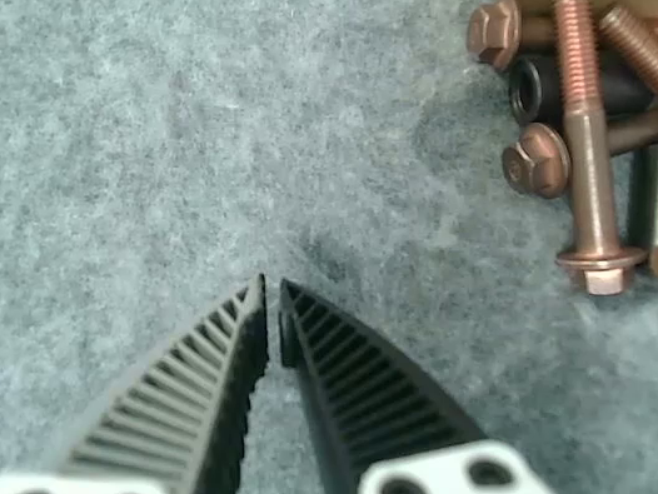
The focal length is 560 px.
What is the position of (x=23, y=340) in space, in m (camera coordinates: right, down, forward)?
(-0.076, 0.023, 0.141)

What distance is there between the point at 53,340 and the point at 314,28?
0.340 feet

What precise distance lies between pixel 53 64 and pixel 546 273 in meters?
0.138

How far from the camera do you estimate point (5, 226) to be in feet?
0.475

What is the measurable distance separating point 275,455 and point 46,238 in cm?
7.9

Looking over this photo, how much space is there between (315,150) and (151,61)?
5.0 centimetres

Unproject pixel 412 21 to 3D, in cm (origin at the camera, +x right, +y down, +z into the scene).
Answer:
(2.2, -5.9, 14.7)

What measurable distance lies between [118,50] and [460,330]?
11.5 cm

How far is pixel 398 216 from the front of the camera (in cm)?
14.1

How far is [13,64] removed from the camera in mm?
151

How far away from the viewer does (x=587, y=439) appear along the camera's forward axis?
0.436 feet

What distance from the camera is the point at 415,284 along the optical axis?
139 millimetres

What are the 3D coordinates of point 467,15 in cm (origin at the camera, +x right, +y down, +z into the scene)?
(3.6, -6.1, 14.7)

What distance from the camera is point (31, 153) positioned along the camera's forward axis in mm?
147

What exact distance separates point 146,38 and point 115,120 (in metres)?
0.024

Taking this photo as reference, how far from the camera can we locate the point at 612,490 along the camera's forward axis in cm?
13.1

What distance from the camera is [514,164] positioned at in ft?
0.442

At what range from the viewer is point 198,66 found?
0.148 metres
